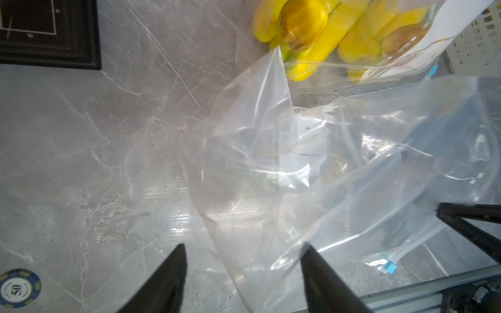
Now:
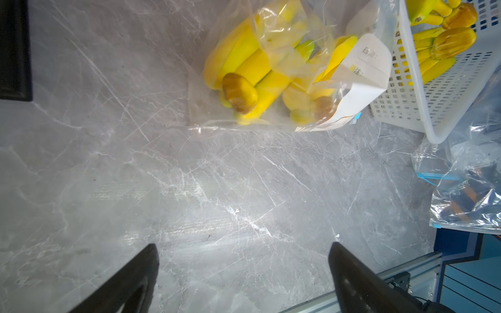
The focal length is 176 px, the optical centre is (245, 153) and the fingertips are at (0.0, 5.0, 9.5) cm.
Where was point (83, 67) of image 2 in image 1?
[141, 35]
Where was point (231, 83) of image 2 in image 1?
[295, 5]
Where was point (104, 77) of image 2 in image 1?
[158, 43]
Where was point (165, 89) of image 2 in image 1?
[213, 52]
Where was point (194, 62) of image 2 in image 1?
[240, 21]
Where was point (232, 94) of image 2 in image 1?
[294, 21]
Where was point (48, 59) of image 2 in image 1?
[113, 29]
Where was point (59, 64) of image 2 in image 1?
[121, 33]
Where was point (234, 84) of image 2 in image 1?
[298, 5]
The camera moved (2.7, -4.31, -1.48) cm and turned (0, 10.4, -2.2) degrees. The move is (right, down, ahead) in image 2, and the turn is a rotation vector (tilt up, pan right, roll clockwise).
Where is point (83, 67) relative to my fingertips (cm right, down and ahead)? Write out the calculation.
In image 1: (141, 35)
Lens distortion: small
With the camera's turn undone = (141, 35) rotated by (0, -10.4, 2.2) degrees = (98, 14)
Disparity in y = 14 - 67 = -53 px
Pixels from centre = 14 - 153 = -139 px
Depth = (focal length * move down - pixels from centre * move ahead) / disparity = (176 * (-4.31) - (-139) * (-1.48)) / (-53) = (-758.56 - 205.72) / (-53) = -964.28 / (-53) = 18.2 cm
Right of the camera: about -16.8 cm
Down from the camera: about -8.4 cm
From the fingertips = (right, down, depth) - fingertips = (-16.8, -8.4, 18.2) - (0.0, 5.0, 9.5) = (-16.8, -13.4, 8.7) cm
Between the fingers? no
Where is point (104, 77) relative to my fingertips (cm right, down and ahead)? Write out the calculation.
In image 1: (158, 43)
Lens distortion: small
With the camera's turn undone = (158, 43) rotated by (0, -10.4, 2.2) degrees = (119, 26)
Disparity in y = 26 - 77 = -51 px
Pixels from centre = 26 - 153 = -127 px
Depth = (focal length * move down - pixels from centre * move ahead) / disparity = (176 * (-4.31) - (-127) * (-1.48)) / (-51) = (-758.56 - 187.96) / (-51) = -946.52 / (-51) = 18.6 cm
Right of the camera: about -15.0 cm
Down from the camera: about -7.5 cm
From the fingertips = (right, down, depth) - fingertips = (-15.0, -7.5, 18.6) - (0.0, 5.0, 9.5) = (-15.0, -12.5, 9.1) cm
Between the fingers? no
